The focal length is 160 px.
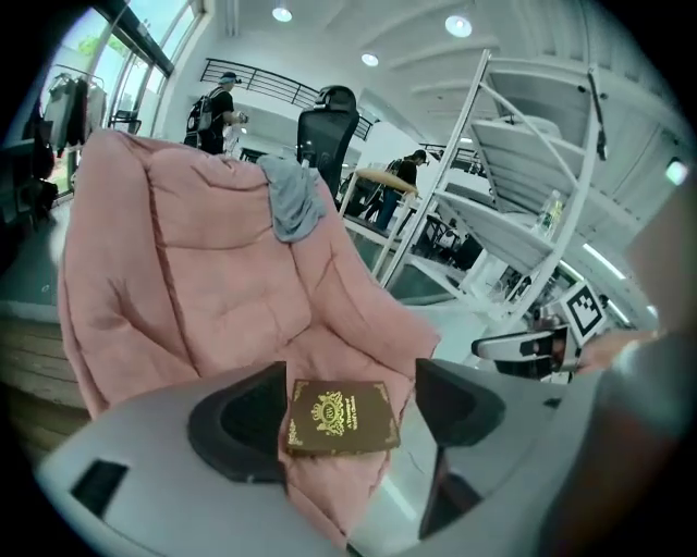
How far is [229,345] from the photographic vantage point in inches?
11.81

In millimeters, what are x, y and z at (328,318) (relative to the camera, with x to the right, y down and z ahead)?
(-65, 125, 498)

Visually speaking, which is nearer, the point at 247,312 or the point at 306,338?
the point at 247,312

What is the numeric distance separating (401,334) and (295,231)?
423 millimetres

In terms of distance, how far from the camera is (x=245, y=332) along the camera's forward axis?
34.6 centimetres

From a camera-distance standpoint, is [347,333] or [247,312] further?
[347,333]

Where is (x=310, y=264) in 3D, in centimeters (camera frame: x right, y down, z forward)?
(-11.9, -4.1, 49.9)

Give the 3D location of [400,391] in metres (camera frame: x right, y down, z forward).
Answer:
(0.140, 0.312, 0.389)

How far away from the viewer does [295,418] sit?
0.854 feet

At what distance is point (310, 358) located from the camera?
421mm

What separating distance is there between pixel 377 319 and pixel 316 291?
210mm

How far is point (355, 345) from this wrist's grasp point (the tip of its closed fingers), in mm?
386

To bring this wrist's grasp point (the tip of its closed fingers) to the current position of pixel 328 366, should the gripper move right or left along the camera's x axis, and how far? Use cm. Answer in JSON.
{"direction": "left", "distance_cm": 6.5}

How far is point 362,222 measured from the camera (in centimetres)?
92.2

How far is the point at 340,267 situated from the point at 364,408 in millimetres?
382

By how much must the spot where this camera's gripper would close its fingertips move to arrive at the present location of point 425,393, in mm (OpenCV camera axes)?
(31, 6, -40)

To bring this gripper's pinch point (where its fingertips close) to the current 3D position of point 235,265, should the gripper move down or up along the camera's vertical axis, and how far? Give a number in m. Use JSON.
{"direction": "up", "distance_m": 0.083}

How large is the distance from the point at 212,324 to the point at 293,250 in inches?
11.86

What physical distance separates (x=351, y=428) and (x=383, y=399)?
0.337 ft

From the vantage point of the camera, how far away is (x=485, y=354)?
17.2cm

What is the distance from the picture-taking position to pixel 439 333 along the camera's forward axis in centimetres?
43.9

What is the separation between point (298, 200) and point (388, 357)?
512 millimetres

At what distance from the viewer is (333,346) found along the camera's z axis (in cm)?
46.0

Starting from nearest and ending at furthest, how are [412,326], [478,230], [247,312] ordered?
[247,312]
[412,326]
[478,230]

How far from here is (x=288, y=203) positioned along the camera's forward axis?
0.417m

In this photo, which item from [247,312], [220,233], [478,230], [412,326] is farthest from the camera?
[478,230]

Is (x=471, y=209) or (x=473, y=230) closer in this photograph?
(x=471, y=209)
